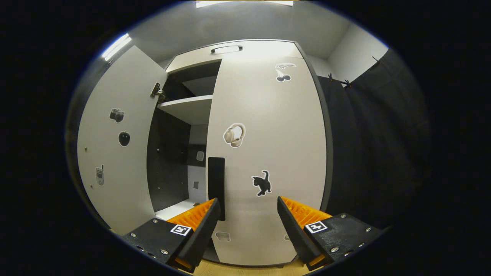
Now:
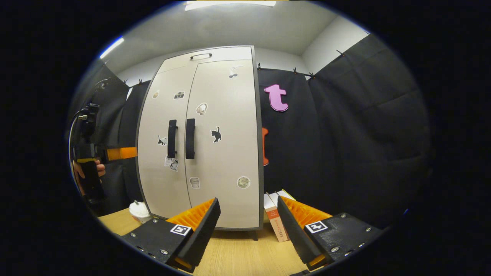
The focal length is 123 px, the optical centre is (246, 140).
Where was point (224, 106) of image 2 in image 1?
[277, 131]
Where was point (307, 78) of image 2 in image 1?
[343, 86]
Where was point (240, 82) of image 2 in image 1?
[296, 87]
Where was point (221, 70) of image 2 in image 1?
[262, 68]
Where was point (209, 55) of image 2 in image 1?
[239, 47]
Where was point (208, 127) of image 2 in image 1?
[249, 167]
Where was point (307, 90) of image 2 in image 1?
[346, 100]
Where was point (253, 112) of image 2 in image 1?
[323, 145]
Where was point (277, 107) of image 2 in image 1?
hidden
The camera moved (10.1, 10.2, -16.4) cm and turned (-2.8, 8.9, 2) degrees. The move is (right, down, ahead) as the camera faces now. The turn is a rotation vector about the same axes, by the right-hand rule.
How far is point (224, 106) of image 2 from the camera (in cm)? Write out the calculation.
Same point in image 1: (277, 131)
Lens distortion: too large to triangulate
Estimated depth: about 40.8 cm
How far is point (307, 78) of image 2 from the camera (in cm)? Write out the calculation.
Same point in image 1: (343, 86)
Lens distortion: too large to triangulate
Estimated depth: about 100.7 cm
